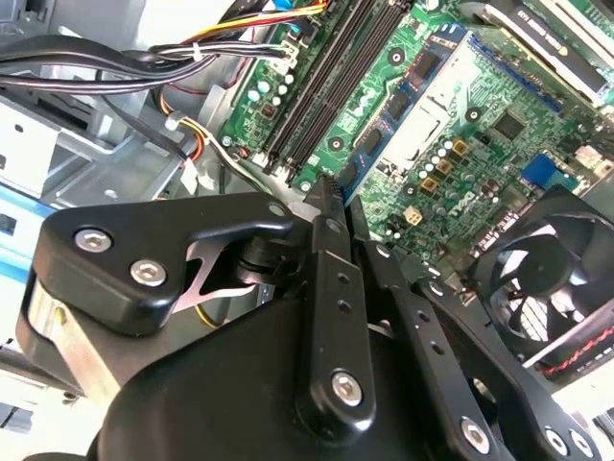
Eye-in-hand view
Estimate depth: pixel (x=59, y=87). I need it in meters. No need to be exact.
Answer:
approx. 0.18 m
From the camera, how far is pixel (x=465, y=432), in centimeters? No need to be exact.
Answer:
approx. 7 cm
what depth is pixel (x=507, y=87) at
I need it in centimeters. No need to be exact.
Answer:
approx. 28 cm
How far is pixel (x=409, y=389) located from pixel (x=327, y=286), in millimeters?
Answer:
approx. 28 mm
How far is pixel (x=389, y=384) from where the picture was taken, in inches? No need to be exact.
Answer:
approx. 3 in
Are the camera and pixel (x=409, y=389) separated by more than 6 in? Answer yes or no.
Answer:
no
